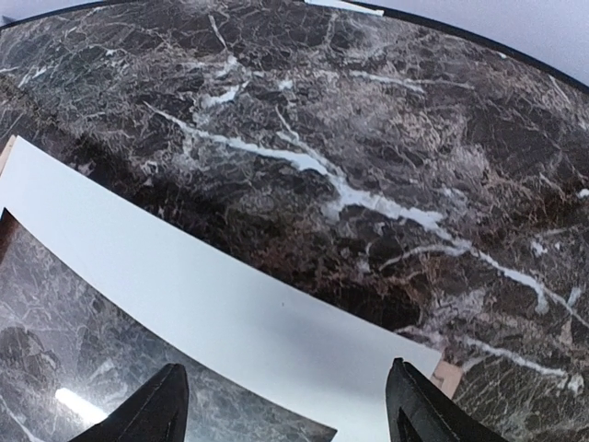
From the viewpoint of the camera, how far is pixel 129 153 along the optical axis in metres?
0.181

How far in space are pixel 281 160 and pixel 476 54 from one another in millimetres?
163

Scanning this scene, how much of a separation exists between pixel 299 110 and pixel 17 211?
0.656 ft

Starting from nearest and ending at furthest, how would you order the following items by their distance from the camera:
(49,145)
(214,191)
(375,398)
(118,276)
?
(375,398)
(118,276)
(214,191)
(49,145)

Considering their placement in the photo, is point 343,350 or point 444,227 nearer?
point 343,350

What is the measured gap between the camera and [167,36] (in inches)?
8.06

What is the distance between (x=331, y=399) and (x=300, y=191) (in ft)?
0.333

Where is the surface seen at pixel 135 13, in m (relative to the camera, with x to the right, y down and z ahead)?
(-0.136, -0.189, 0.220)

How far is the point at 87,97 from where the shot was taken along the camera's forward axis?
0.199 m

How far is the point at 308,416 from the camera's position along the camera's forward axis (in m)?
0.119

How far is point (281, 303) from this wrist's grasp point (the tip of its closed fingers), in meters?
0.041

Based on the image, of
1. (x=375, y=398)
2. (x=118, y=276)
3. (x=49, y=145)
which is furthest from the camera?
(x=49, y=145)

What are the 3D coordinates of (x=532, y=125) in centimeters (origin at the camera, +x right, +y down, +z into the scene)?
(16.3, -6.4, 15.8)

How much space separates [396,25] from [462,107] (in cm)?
7.8

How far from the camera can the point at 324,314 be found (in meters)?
0.127

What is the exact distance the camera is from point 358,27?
0.188m

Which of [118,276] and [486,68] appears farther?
[486,68]

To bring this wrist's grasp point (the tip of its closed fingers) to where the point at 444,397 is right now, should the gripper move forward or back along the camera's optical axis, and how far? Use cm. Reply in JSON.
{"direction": "back", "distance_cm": 2.7}

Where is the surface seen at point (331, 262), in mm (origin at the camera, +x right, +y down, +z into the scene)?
(22, 20, 153)

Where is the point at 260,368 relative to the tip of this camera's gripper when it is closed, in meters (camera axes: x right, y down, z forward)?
(-0.011, 0.012, 0.033)

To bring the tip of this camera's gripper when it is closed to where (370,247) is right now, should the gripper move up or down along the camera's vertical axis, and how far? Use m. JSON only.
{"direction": "up", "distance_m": 0.039}

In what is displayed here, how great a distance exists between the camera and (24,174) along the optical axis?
0.167 meters

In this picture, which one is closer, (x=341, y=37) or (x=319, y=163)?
(x=319, y=163)

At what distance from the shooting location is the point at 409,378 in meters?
0.078

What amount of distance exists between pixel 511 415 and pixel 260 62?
262 millimetres

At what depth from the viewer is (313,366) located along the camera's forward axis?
0.124 metres

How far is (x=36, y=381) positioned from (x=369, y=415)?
212mm
